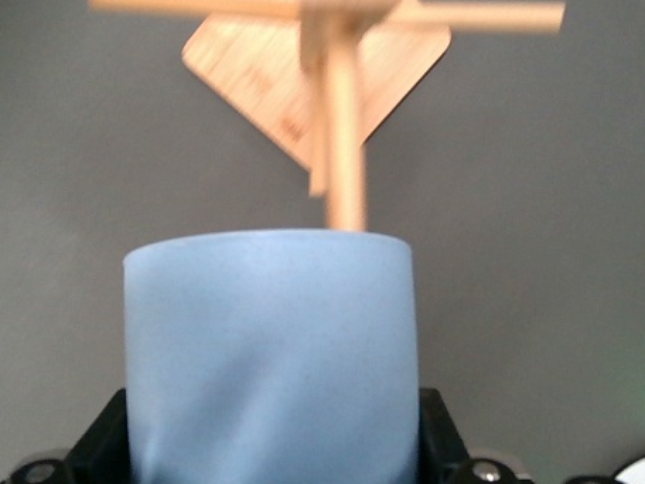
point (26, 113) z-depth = 45.2 centimeters
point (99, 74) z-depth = 44.6 centimeters
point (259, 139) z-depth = 46.6 centimeters
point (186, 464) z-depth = 11.1 centimeters
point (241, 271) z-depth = 10.5 centimeters
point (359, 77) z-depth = 45.0 centimeters
